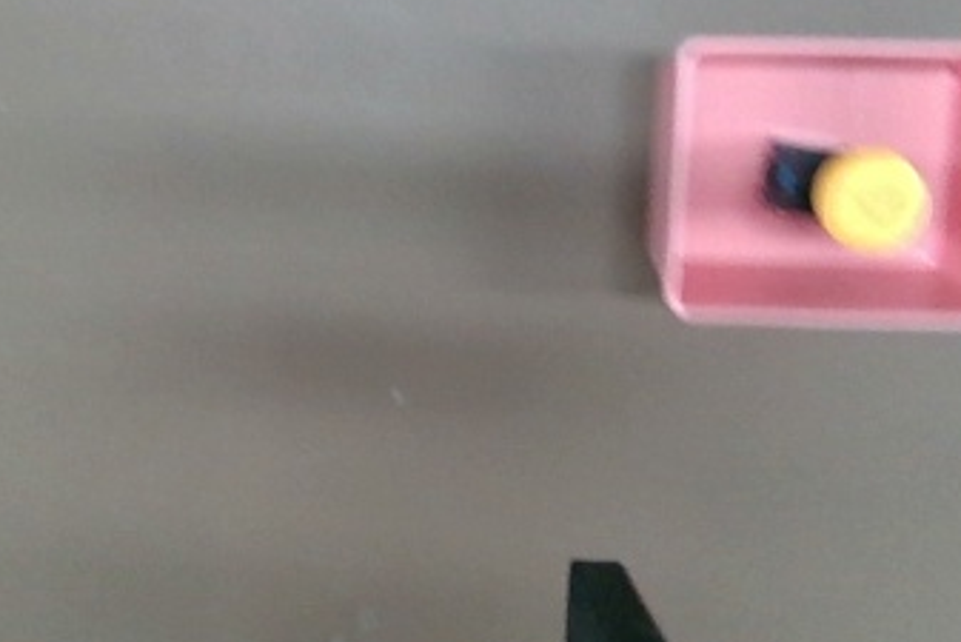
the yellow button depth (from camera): 16 in.
